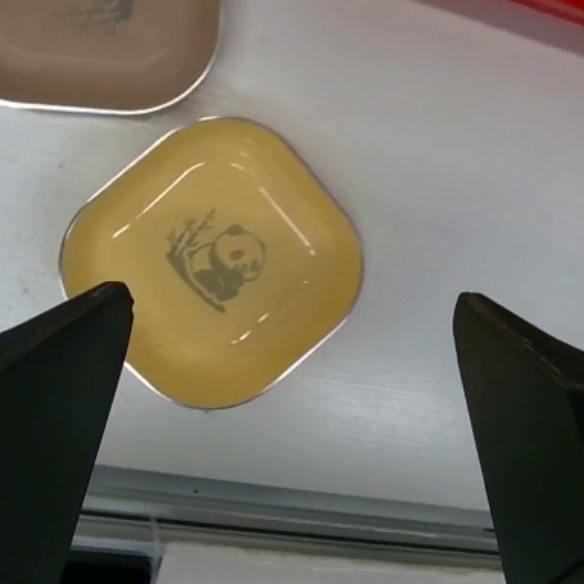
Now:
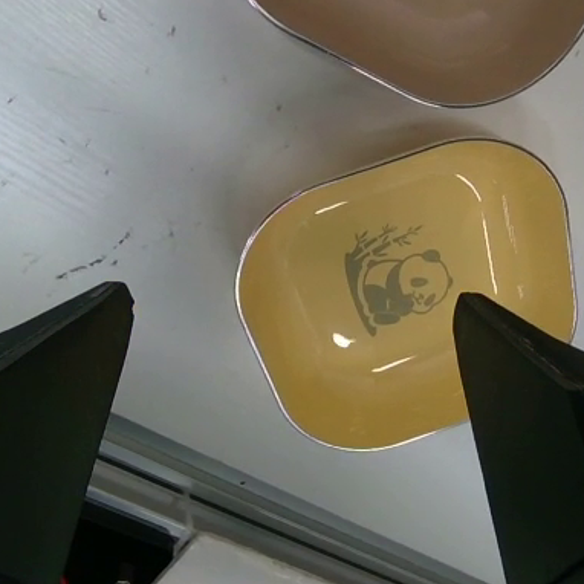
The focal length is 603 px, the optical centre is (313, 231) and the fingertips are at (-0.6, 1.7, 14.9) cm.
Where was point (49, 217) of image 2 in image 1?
out of view
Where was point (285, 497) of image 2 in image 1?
[239, 490]
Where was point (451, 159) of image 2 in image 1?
[193, 147]
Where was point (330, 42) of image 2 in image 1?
[70, 103]
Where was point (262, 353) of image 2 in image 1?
[133, 365]
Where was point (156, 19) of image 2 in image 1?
out of view
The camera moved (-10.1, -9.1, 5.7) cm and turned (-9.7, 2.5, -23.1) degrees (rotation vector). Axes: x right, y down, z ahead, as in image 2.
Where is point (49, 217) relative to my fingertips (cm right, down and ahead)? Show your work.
Same point in image 1: out of view, so can't triangulate
Estimated depth ≈ 25.5 cm
Right of the camera = (x − centre x) × depth ÷ focal length = (49 − 313) × 25.5 ÷ 603 = -11.2 cm
Down from the camera = (y − centre y) × depth ÷ focal length = (217 − 231) × 25.5 ÷ 603 = -0.6 cm
From the fingertips = (right, down, depth) − fingertips = (-11.2, -0.6, 25.5) − (-0.6, 1.7, 14.9) = (-10.6, -2.3, 10.6) cm
Would closing now pinch that exact spot? no
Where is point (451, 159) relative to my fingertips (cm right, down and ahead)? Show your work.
Same point in image 1: (193, 147)
Lens distortion: small
Corrected for the turn = (193, 147) rotated by (9.7, -2.5, 23.1) degrees = (226, -8)
Parallax in x = 226 − 451 = -225 px
Pixels from centre = 226 − 313 = -87 px
Depth = (focal length × move right − pixels from centre × move ahead) ÷ parallax = (603 × (-10.1) − (-87) × 5.7) ÷ (-225) = (-6090.3 − (-495.9)) ÷ (-225) = -5594.4 ÷ (-225) = 24.9 cm
Right of the camera = (x − centre x) × depth ÷ focal length = (451 − 313) × 24.9 ÷ 603 = 5.7 cm
Down from the camera = (y − centre y) × depth ÷ focal length = (159 − 231) × 24.9 ÷ 603 = -3.0 cm
From the fingertips = (right, down, depth) − fingertips = (5.7, -3.0, 24.9) − (-0.6, 1.7, 14.9) = (6.3, -4.7, 10.0) cm
Would closing now pinch that exact spot? no
